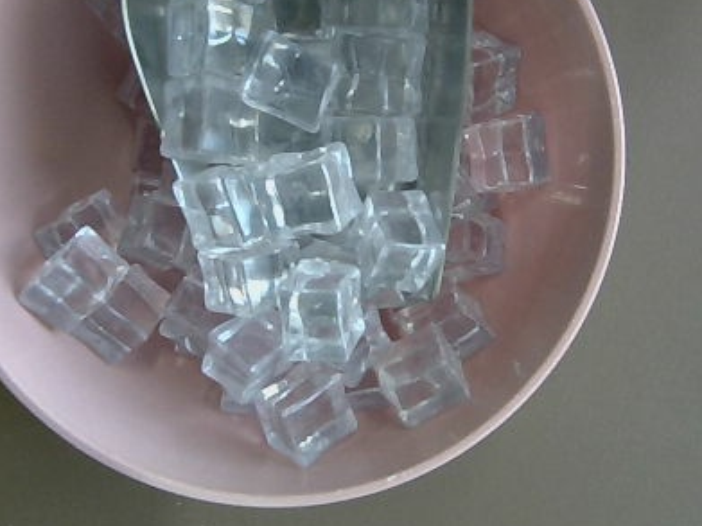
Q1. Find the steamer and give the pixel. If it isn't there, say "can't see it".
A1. can't see it

Q2. Can you see a pink bowl? Return a boolean.
A2. True

